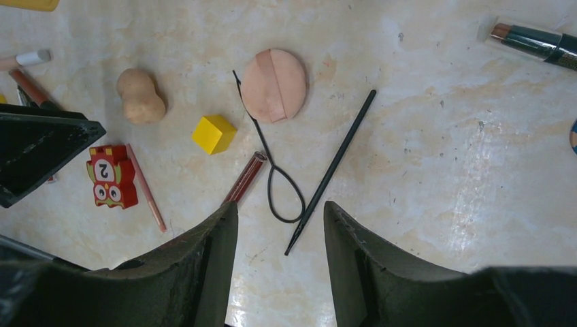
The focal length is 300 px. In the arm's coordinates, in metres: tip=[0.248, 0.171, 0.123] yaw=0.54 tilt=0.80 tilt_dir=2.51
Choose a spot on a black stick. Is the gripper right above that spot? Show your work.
Black stick: pixel (332, 170)
Going straight down, the gripper lands at: (330, 172)
Offset right in the picture ≈ 0.002 m
Offset up in the picture ≈ 0.001 m
Picture right, in the arm's axes = (cos(yaw), sin(yaw)) = (cos(0.54), sin(0.54)) = (0.858, 0.514)
Picture up, in the arm's axes = (-sin(yaw), cos(yaw)) = (-0.514, 0.858)
Move = offset right * picture right + offset up * picture up = 0.002 * (0.858, 0.514) + 0.001 * (-0.514, 0.858) = (0.001, 0.002) m
Target = tip + move = (0.248, 0.171) + (0.001, 0.002) = (0.249, 0.173) m
Distance to move = sqrt(0.001^2 + 0.002^2) = 0.002 m
Lined up (within 0.02 m)? 0.002 < 0.02, so yes
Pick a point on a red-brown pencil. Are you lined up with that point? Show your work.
Red-brown pencil: pixel (243, 178)
Going straight down, the gripper lands at: (330, 172)
Offset right in the picture ≈ -0.079 m
Offset up in the picture ≈ -0.010 m
Picture right, in the arm's axes = (cos(yaw), sin(yaw)) = (cos(0.54), sin(0.54)) = (0.858, 0.514)
Picture up, in the arm's axes = (-sin(yaw), cos(yaw)) = (-0.514, 0.858)
Move = offset right * picture right + offset up * picture up = -0.079 * (0.858, 0.514) + (-0.010) * (-0.514, 0.858) = (-0.063, -0.049) m
Target = tip + move = (0.248, 0.171) + (-0.063, -0.049) = (0.185, 0.122) m
Distance to move = sqrt((-0.063)^2 + (-0.049)^2) = 0.080 m
Lined up (within 0.02 m)? 0.080 >= 0.02, so no
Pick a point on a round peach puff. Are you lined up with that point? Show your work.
Round peach puff: pixel (275, 85)
Going straight down, the gripper lands at: (330, 172)
Offset right in the picture ≈ -0.045 m
Offset up in the picture ≈ 0.071 m
Picture right, in the arm's axes = (cos(yaw), sin(yaw)) = (cos(0.54), sin(0.54)) = (0.858, 0.514)
Picture up, in the arm's axes = (-sin(yaw), cos(yaw)) = (-0.514, 0.858)
Move = offset right * picture right + offset up * picture up = -0.045 * (0.858, 0.514) + 0.071 * (-0.514, 0.858) = (-0.075, 0.038) m
Target = tip + move = (0.248, 0.171) + (-0.075, 0.038) = (0.173, 0.209) m
Distance to move = sqrt((-0.075)^2 + 0.038^2) = 0.084 m
Lined up (within 0.02 m)? 0.084 >= 0.02, so no
